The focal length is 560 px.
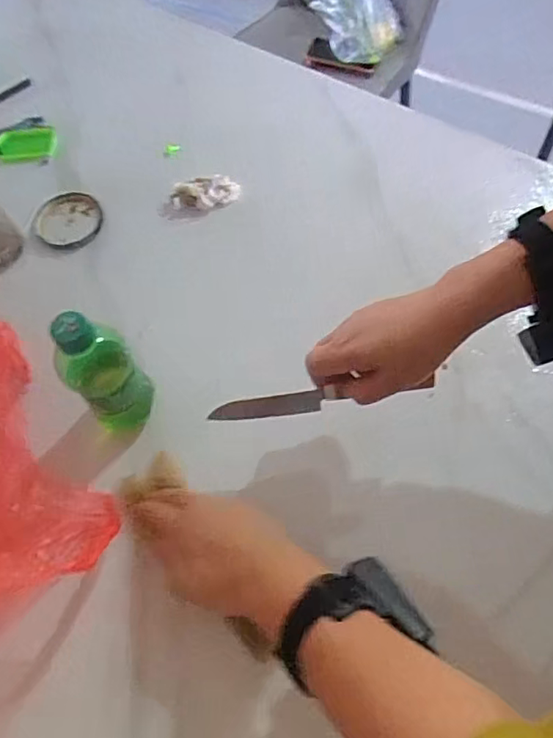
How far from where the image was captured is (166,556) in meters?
0.441

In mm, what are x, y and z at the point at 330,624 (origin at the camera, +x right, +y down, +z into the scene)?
(32, 151, 330)

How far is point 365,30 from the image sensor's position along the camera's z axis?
1264 mm

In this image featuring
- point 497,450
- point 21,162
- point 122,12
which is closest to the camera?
point 497,450

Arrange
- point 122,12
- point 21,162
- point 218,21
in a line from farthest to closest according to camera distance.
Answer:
1. point 218,21
2. point 122,12
3. point 21,162

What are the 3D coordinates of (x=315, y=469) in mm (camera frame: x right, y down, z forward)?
(36, 95, 523)

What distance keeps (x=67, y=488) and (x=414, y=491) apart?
1.030ft

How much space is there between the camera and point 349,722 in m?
0.294

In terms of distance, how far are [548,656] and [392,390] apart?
246 mm

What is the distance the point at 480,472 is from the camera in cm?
51.8

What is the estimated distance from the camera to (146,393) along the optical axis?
1.769 feet

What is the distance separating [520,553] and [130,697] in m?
0.344

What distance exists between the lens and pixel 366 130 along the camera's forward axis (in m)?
0.715

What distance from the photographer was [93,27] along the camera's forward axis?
39.09 inches

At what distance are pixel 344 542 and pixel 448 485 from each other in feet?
0.361

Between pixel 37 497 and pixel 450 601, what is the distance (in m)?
0.368

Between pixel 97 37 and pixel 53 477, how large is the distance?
2.851 feet

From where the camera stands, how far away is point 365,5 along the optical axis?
4.266 ft

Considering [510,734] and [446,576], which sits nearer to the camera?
[510,734]

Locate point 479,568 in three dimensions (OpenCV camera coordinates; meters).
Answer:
(0.174, 0.171, 0.477)

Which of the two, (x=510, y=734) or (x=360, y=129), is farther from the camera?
(x=360, y=129)

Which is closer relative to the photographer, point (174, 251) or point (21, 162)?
point (174, 251)

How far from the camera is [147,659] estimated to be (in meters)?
0.451
